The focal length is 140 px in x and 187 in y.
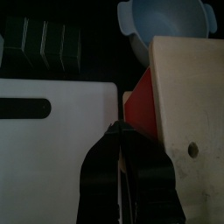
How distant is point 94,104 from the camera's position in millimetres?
200

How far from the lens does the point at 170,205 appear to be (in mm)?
66

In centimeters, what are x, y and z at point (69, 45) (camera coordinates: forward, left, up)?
(17.3, 5.4, 6.3)

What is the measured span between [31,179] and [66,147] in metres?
0.050

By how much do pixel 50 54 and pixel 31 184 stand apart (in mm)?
124

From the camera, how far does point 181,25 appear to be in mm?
234

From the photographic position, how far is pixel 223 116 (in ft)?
0.334

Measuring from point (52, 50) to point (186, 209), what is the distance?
0.592 ft

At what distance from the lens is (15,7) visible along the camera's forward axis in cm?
20.7

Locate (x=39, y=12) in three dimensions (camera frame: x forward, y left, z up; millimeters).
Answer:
(212, 113, 117)

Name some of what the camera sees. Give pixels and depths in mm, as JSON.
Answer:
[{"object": "blue-grey bowl", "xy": [166, 22], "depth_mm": 243}, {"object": "sushi roll", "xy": [44, 44], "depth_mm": 169}, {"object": "white cutting board", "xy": [61, 122], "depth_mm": 189}]

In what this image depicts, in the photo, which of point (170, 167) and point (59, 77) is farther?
point (59, 77)

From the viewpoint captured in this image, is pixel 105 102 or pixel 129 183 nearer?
pixel 129 183

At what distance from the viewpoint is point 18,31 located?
165mm

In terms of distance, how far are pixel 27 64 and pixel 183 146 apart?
0.199m

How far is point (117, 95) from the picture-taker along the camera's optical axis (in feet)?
0.682

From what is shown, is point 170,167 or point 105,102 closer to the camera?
point 170,167

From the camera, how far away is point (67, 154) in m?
0.183
